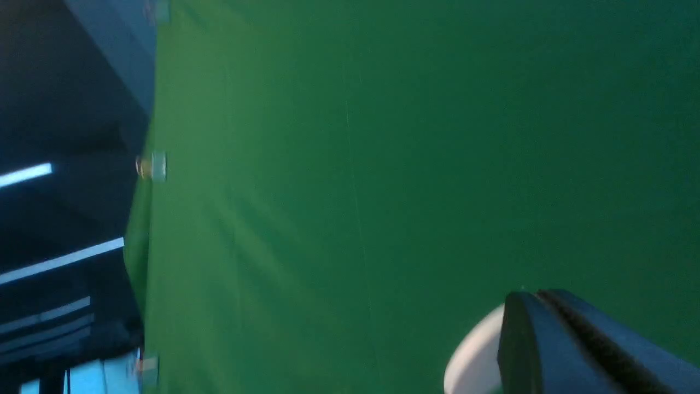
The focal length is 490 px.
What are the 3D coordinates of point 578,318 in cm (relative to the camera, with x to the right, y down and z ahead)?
(4.6, 2.4, 10.2)

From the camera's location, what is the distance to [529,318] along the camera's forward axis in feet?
0.333

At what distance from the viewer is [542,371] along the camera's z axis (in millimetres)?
89

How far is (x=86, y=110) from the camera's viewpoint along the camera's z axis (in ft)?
6.920

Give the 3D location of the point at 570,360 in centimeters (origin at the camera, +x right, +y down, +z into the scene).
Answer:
(4.0, 2.9, 9.1)

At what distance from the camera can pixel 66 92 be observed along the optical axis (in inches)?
83.99

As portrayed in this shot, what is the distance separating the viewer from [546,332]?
9.8 cm

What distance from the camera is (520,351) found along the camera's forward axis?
103mm

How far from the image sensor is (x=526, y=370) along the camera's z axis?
0.099 metres

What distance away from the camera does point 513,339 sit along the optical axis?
4.31 inches

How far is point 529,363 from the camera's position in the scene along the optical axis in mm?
97

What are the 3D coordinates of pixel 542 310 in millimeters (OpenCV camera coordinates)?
(40, 23, 105)
